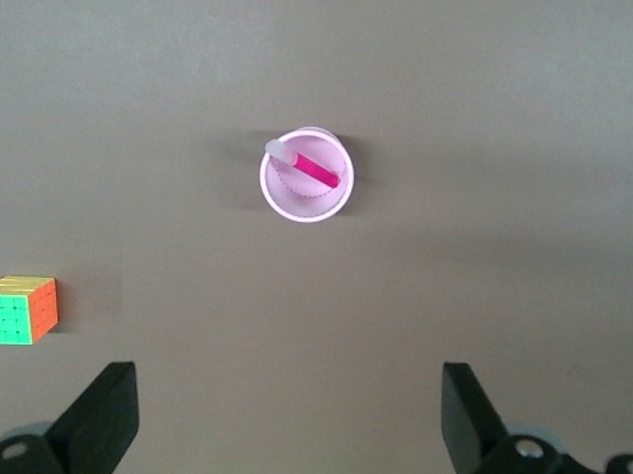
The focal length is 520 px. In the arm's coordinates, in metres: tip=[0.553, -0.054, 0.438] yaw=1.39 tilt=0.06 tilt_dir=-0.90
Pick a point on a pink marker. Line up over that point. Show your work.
Pink marker: at (275, 147)
Going straight down, the gripper lands at: (325, 217)
Error right in the image ≈ -0.045 m
Error up in the image ≈ 0.070 m
Image right, in the arm's axes = (cos(yaw), sin(yaw)) = (cos(1.39), sin(1.39)) = (0.180, 0.984)
Image up, in the arm's axes = (-sin(yaw), cos(yaw)) = (-0.984, 0.180)
Move = error right × image right + error up × image up = -0.045 × (0.180, 0.984) + 0.070 × (-0.984, 0.180) = (-0.077, -0.032) m
New position = tip + move = (0.553, -0.054) + (-0.077, -0.032) = (0.476, -0.086) m
Distance to move = √((-0.077)² + (-0.032)²) = 0.083 m
Lined up to begin with (within 0.02 m)? 0.083 ≥ 0.02, so no
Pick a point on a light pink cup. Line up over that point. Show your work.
Light pink cup: at (294, 194)
Going straight down, the gripper lands at: (325, 217)
Error right in the image ≈ -0.038 m
Error up in the image ≈ 0.014 m
Image right, in the arm's axes = (cos(yaw), sin(yaw)) = (cos(1.39), sin(1.39)) = (0.180, 0.984)
Image up, in the arm's axes = (-sin(yaw), cos(yaw)) = (-0.984, 0.180)
Move = error right × image right + error up × image up = -0.038 × (0.180, 0.984) + 0.014 × (-0.984, 0.180) = (-0.021, -0.035) m
New position = tip + move = (0.553, -0.054) + (-0.021, -0.035) = (0.532, -0.089) m
Distance to move = √((-0.021)² + (-0.035)²) = 0.041 m
Lined up to begin with (within 0.02 m)? 0.041 ≥ 0.02, so no
